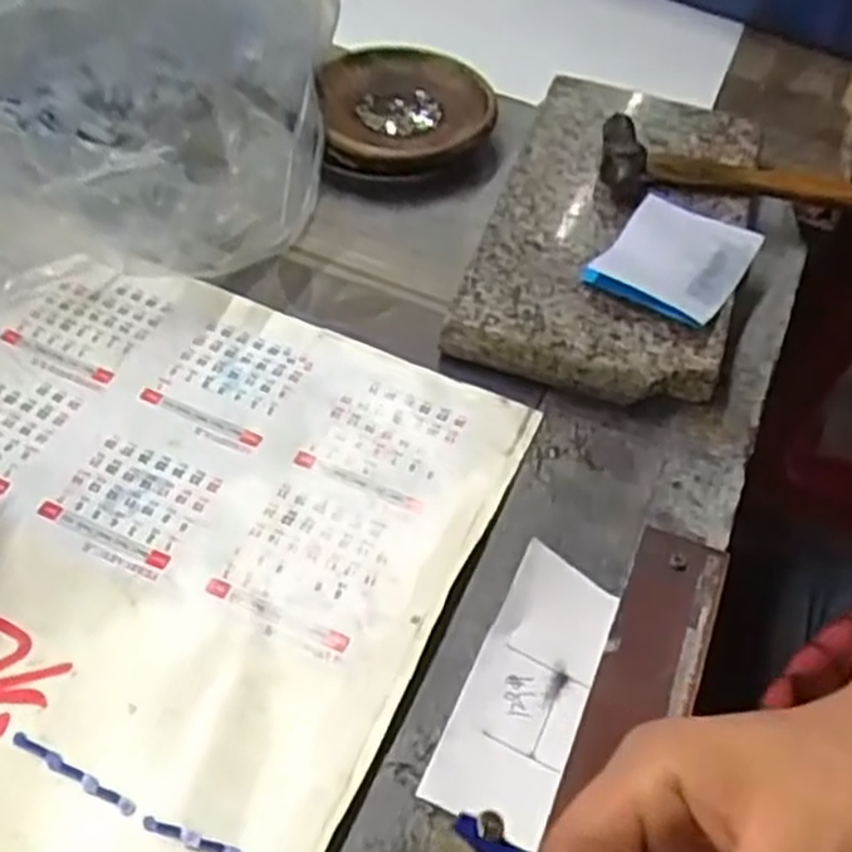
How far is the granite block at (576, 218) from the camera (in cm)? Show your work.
Edges: (640, 94), (572, 390)
Actual span ≈ 16.7 cm
Span in the image = sqrt((640 - 572)^2 + (390 - 94)^2) = 304 px
Focal length ≈ 900 px
Distance from the camera = focal length * actual span / span in the image = 900 * 16.7 / 304 = 49.4 cm
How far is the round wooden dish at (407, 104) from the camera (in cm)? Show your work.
Edges: (320, 108), (497, 108)
Actual span ≈ 10.8 cm
Span in the image = 497 - 320 = 177 px
Distance from the camera = focal length * actual span / span in the image = 900 * 10.8 / 177 = 54.9 cm
